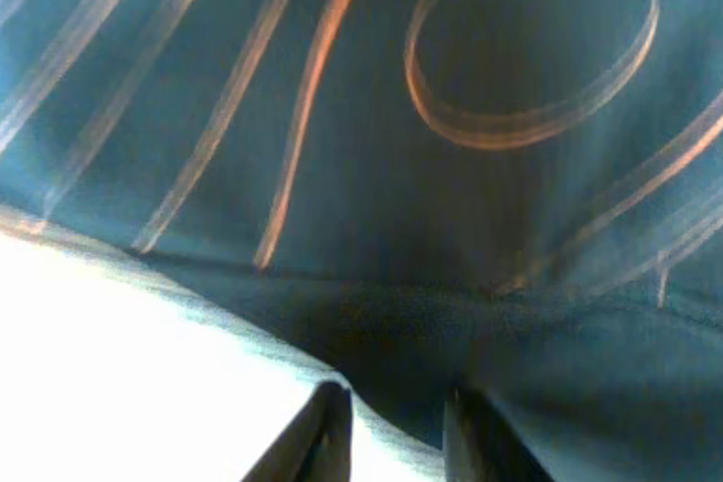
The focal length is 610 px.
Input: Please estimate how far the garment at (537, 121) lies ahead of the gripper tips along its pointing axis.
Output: 0.016 m
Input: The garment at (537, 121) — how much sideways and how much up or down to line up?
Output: right: 0.021 m; up: 0.043 m
